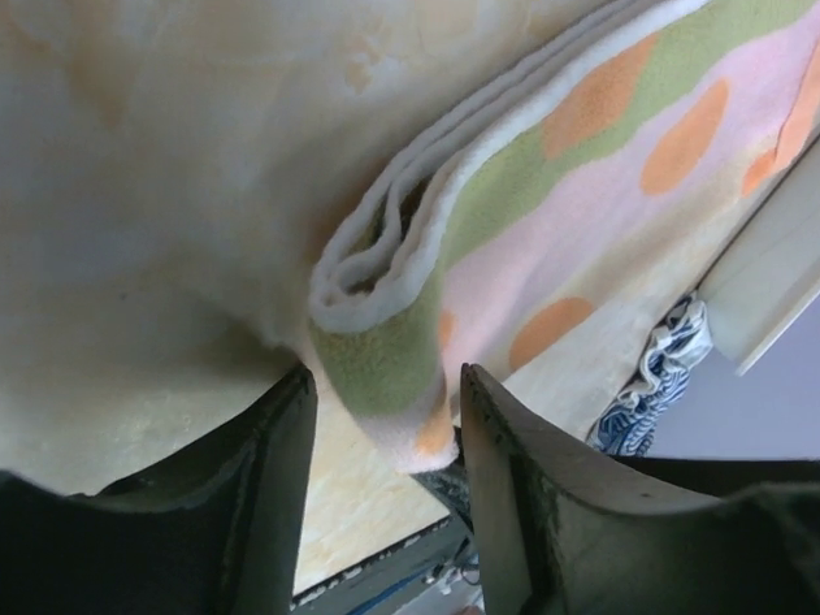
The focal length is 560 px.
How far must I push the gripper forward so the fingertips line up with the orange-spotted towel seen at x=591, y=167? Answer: 5.7 cm
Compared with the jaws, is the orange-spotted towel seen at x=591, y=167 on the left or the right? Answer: right
